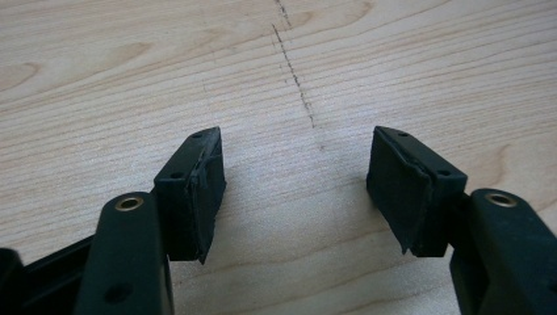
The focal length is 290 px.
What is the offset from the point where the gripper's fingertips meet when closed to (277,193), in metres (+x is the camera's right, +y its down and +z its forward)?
(-0.010, 0.012, 0.002)

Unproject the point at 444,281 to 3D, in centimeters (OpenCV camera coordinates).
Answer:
(5.8, 4.3, 9.9)

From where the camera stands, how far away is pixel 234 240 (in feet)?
0.346

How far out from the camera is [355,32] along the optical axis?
15.1 cm

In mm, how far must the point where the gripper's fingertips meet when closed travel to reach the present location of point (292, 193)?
13

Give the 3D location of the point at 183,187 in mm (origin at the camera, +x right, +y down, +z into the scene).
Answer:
(-23, 7, 70)

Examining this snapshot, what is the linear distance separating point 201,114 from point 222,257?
0.063 m

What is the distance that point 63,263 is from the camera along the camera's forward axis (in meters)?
0.065

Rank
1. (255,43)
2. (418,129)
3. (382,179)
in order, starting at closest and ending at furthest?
(382,179) → (418,129) → (255,43)

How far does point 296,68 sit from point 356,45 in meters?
0.036

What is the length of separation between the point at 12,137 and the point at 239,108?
0.100 metres

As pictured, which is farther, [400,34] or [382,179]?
[400,34]

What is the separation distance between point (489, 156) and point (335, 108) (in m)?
0.068

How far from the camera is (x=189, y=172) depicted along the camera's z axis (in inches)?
2.90

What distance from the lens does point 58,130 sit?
0.125 m

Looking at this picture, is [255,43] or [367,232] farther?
[255,43]

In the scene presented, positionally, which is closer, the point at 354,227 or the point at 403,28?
the point at 354,227

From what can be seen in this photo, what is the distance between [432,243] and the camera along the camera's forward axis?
0.074m

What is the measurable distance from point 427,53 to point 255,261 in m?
0.132

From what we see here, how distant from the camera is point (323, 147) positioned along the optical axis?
12.2 centimetres

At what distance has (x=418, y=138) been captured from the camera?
0.408 ft

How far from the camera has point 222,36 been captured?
0.490 feet

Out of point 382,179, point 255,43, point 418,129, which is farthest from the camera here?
point 255,43

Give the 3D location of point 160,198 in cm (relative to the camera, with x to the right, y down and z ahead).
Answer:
(-3.0, 1.0, 7.1)

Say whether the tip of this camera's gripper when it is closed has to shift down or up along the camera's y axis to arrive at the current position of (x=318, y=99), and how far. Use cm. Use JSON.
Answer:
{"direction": "up", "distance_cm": 2.9}

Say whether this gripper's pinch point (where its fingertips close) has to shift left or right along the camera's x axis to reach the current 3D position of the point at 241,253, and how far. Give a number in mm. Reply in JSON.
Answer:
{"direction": "left", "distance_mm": 24}

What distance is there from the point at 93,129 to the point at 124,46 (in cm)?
5.0
